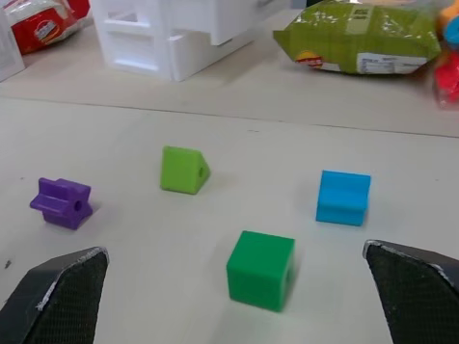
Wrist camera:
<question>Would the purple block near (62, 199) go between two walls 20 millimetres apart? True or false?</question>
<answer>false</answer>
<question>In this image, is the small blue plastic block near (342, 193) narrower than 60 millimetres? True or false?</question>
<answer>true</answer>
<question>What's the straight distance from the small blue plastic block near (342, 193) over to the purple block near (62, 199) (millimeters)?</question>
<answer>183 millimetres</answer>
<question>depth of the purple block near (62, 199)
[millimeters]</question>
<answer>258 millimetres</answer>
